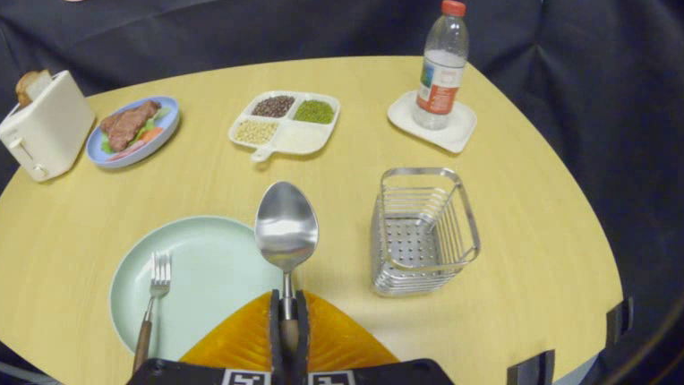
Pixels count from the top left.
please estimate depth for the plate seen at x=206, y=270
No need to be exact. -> 267 mm.
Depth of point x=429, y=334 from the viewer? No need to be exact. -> 235 mm.
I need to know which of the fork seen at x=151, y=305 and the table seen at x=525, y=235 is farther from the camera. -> The table.
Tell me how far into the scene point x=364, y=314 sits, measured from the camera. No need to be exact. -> 252 mm.
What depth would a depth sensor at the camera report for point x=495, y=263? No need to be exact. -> 287 mm.
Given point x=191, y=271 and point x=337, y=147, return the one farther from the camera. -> Point x=337, y=147.
